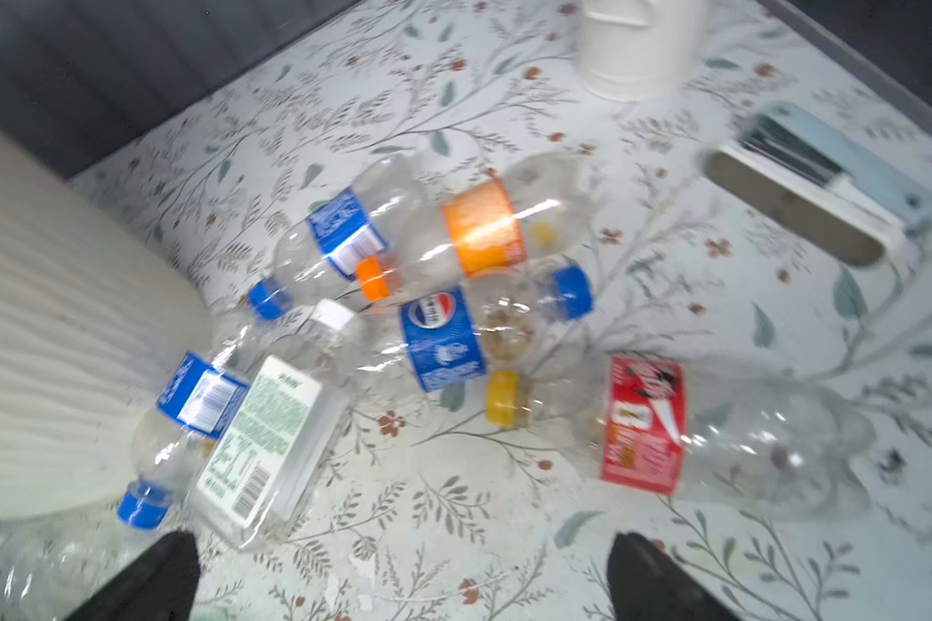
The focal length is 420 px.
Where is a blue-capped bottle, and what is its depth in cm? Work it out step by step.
Pixel: (357, 224)
Edge pixels: (253, 309), (417, 182)
Size in pixels = sqrt((417 - 253)^2 + (309 - 182)^2) = 207 px
Actual size: about 15.3 cm
Depth = focal length * actual size / size in pixels = 420 * 15.3 / 207 = 31.0 cm
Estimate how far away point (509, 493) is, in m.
0.255
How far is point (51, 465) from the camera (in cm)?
27.1
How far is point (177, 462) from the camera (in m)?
0.289
